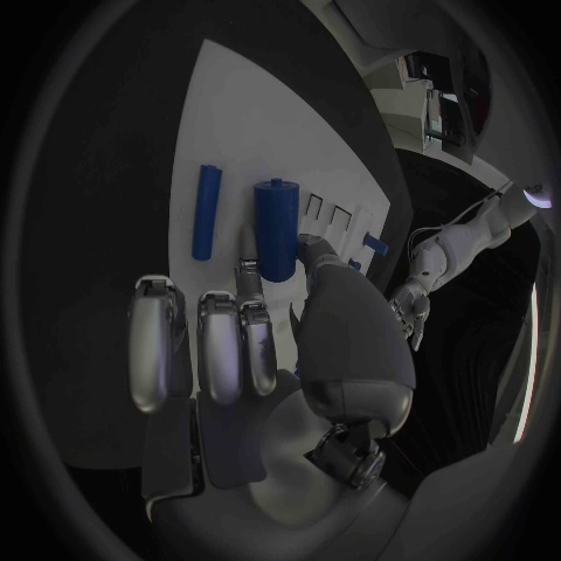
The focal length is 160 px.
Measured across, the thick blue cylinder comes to 3.3cm.
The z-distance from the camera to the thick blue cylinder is 10.9cm.
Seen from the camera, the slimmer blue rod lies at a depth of 9.2cm.
